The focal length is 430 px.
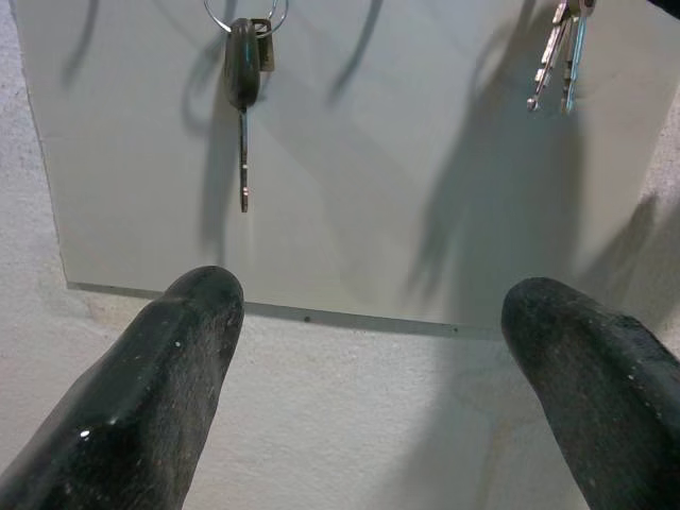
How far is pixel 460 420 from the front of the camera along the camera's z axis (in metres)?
0.26

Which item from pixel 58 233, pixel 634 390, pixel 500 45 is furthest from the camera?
pixel 58 233

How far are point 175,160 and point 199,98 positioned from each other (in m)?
0.03

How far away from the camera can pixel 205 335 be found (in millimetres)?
77

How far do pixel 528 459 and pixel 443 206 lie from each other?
0.575 feet

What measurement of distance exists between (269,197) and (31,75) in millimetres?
125

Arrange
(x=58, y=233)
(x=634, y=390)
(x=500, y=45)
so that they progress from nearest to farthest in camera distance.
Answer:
(x=634, y=390) < (x=500, y=45) < (x=58, y=233)

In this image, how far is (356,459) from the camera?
0.28m

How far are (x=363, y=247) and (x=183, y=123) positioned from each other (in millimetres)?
105

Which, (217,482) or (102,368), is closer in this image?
(102,368)

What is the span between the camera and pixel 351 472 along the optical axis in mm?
286

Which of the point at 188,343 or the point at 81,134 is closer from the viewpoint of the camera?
the point at 188,343

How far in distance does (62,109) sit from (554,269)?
0.833ft

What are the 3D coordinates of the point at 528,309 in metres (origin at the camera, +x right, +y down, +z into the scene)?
(0.038, 0.011, 0.091)

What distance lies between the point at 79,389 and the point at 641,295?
9.58 inches

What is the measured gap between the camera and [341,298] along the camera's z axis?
231 mm

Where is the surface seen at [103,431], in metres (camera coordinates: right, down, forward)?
(-0.031, 0.022, 0.054)

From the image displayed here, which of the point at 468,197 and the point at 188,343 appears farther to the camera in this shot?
the point at 468,197

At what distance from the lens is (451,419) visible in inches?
10.22

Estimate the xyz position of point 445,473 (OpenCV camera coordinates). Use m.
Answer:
(0.064, 0.141, 0.278)

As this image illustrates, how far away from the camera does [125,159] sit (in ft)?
0.70

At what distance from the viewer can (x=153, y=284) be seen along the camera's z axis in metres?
0.24

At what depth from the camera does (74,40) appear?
0.633 ft
